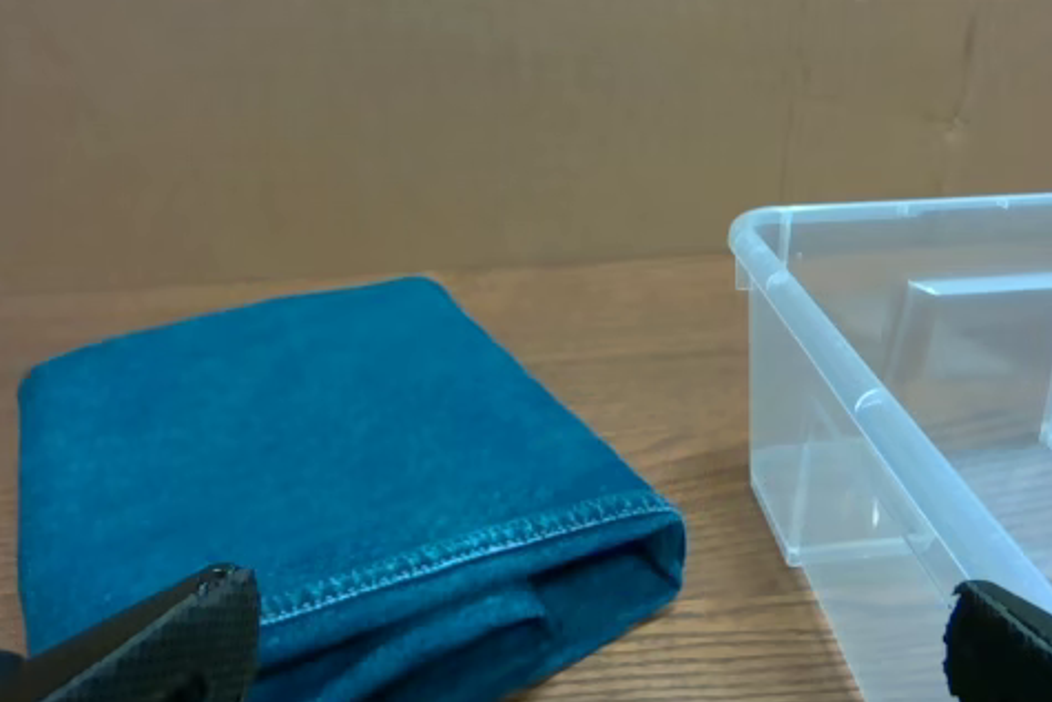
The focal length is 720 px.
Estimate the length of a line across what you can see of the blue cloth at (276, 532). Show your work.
Real size ~ 22.2 cm
Opposite edges: (21, 573), (634, 475)
Size in the image = sqrt((634 - 21)**2 + (573 - 475)**2) = 621 px
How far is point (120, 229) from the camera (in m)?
0.57
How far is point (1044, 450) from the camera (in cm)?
39.0
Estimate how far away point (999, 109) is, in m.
0.61
